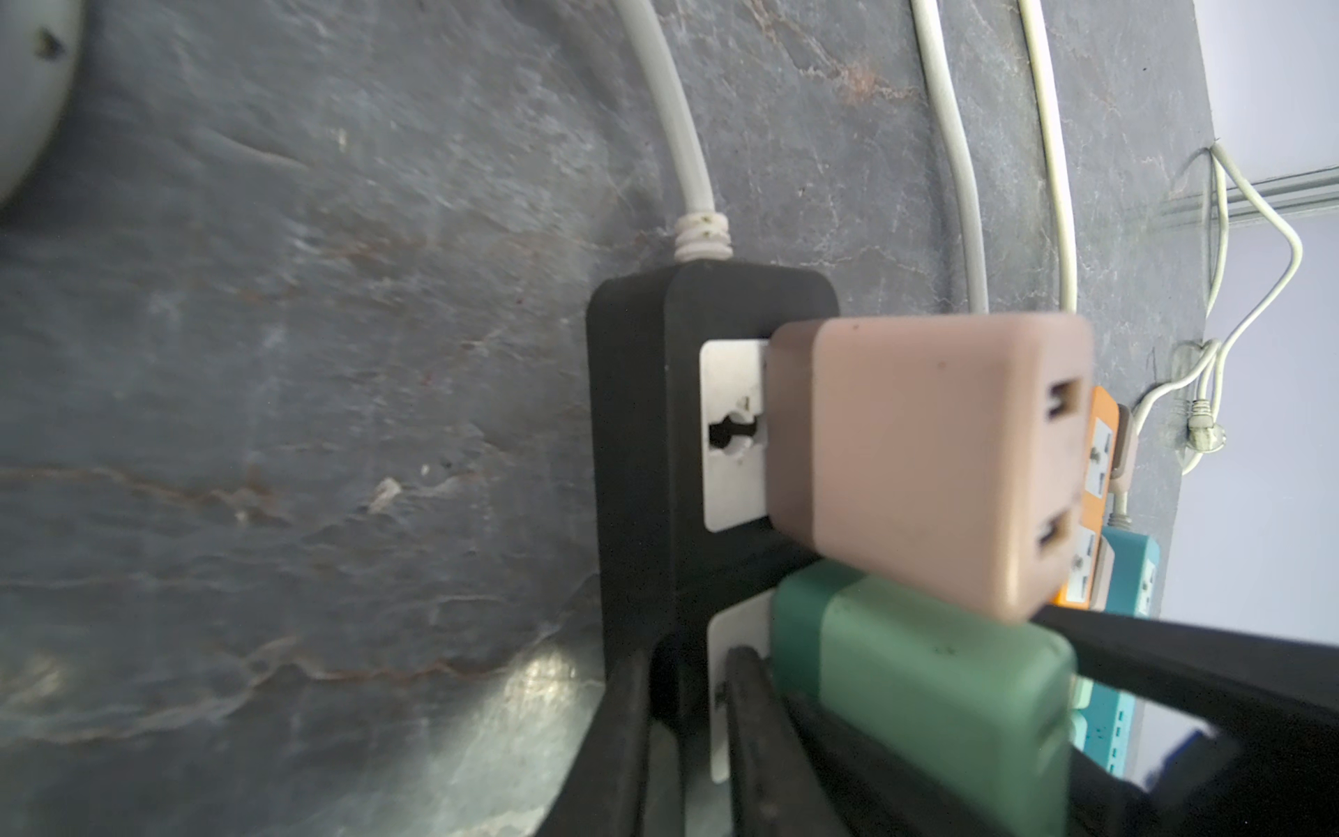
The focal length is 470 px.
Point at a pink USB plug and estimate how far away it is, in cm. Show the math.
Location: (928, 457)
Edges: (928, 316), (928, 592)
Span in the image = 592 - 316 = 276 px
Physical span ≈ 3.8 cm
Distance from the camera = focal length · physical span / span in the image = 470 · 3.8 / 276 = 6.5 cm
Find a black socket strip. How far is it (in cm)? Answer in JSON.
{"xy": [637, 448], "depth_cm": 9.1}
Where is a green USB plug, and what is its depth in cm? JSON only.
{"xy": [921, 689], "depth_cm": 7.4}
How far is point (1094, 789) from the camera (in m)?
0.101
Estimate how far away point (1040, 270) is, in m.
0.253
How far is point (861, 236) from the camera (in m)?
0.160
